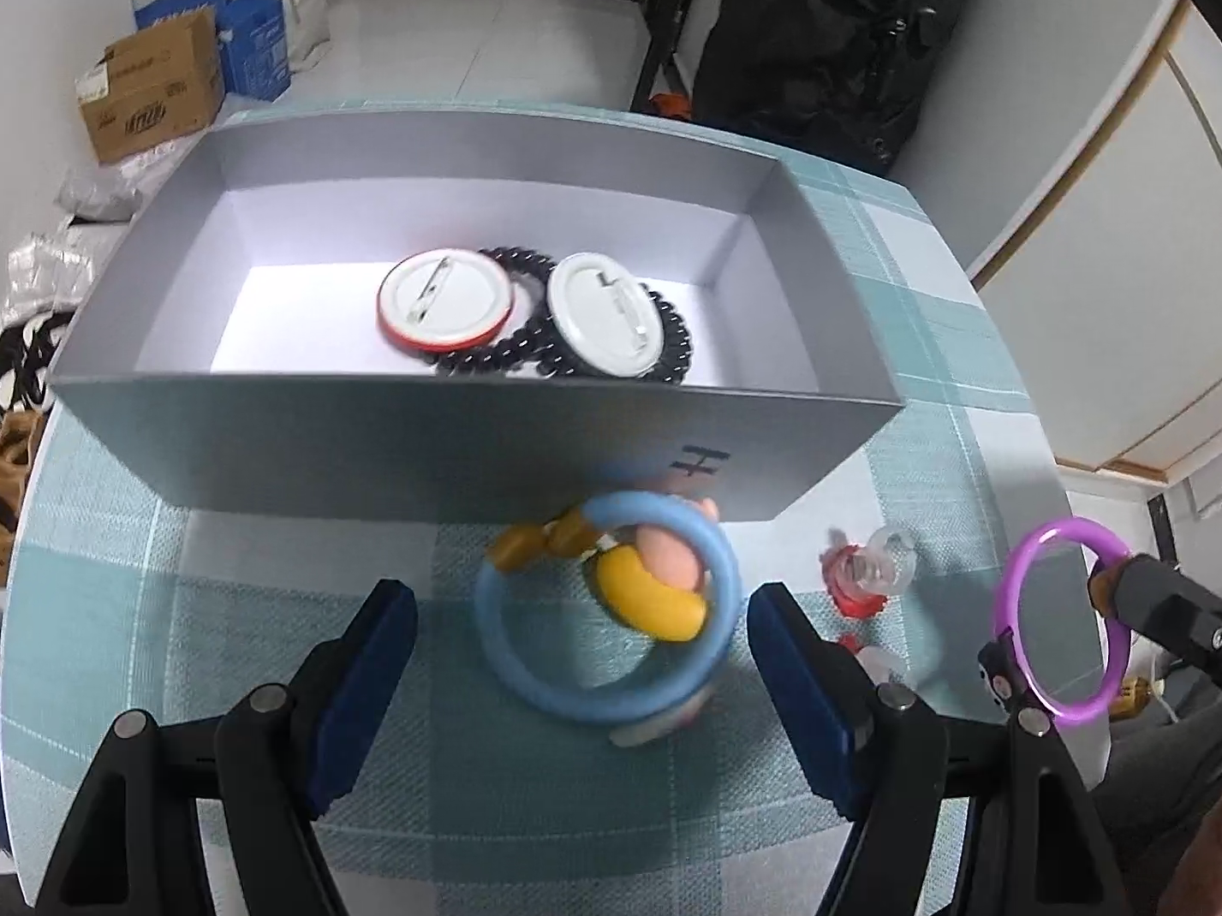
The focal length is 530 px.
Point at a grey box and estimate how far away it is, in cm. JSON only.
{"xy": [225, 354], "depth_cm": 14.1}
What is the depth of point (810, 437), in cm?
10.4
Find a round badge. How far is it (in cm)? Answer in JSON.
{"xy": [605, 316], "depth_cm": 15.4}
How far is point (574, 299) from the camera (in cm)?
15.0
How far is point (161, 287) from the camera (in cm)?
10.3
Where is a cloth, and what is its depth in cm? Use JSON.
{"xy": [496, 846], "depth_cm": 9.7}
